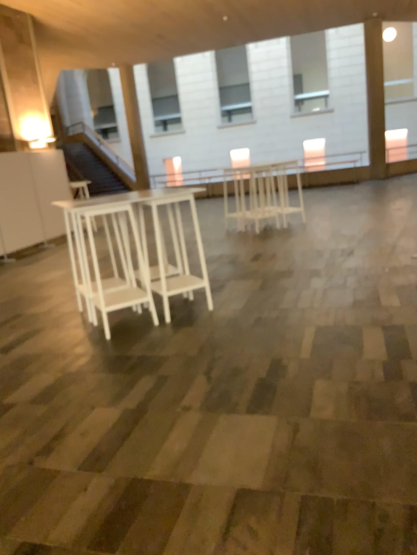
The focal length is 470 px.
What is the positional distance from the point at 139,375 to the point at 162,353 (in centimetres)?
37

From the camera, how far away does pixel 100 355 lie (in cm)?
377

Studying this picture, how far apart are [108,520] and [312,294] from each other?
303cm

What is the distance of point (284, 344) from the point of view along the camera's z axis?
3543mm

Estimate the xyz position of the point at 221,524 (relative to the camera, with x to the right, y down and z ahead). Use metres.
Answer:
(0.06, 1.04, 1.93)

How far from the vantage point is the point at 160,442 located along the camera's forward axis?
8.27 feet

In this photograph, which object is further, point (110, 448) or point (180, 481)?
point (110, 448)

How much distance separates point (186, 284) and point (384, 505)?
2941mm

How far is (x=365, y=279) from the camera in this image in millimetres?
4742

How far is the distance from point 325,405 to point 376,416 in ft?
0.91

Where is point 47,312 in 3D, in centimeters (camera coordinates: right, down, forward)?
(-169, 43, 497)

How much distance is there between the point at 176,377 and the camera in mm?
3252

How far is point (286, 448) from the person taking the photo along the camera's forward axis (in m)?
2.33

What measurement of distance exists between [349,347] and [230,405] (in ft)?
3.53

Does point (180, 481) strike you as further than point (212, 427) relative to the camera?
No

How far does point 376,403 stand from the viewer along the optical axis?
2.63m

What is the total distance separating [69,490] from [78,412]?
0.73 meters

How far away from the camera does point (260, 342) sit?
12.0 feet

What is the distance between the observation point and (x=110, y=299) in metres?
4.45

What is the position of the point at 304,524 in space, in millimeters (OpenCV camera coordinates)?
(384, 1009, 1864)
